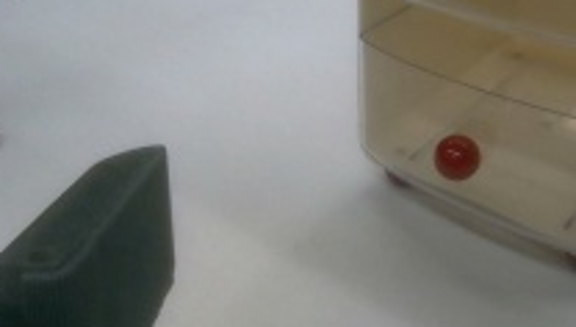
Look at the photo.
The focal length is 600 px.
Query: Checking: how far is the spot at <90, 200> from my camera right now (centimetres)? A rough figure will do. Leave out the unit.
Result: 8
Query: please estimate depth for the spot at <416, 42>
[centimetres] A rough figure will do. Leave out the unit.
Result: 23
Query: Report the depth value at the spot at <175, 4>. [centimetres] A rough figure will do. Leave out the unit.
Result: 51
Query: What is the true 3D distance from the spot at <189, 253> to the spot at <90, 200> (centimetres)? A rough figure will do. Leave out the unit.
Result: 20
Query: What depth would a depth sensor at the camera report for the spot at <311, 115> (centimetres)? A rough figure will do. Leave out the unit.
Result: 36
Query: Can you tell how far the spot at <314, 267> is from the camera (centimetres)? A rough figure will do. Leave out the unit.
Result: 26
